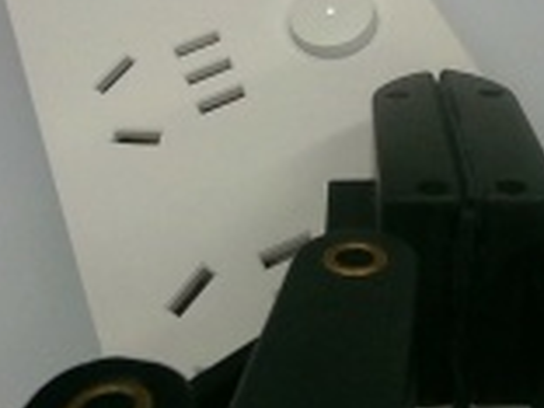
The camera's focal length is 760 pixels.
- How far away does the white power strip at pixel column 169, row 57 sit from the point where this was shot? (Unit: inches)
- Approximately 5.2 in.
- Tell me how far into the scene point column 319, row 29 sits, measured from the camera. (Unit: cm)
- Approximately 12.7 cm.
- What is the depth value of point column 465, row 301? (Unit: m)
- Approximately 0.082 m.
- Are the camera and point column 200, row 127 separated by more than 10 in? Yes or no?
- No.
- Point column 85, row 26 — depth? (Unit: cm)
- Approximately 14.0 cm.
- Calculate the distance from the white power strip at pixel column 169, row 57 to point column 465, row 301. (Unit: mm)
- Approximately 73 mm.
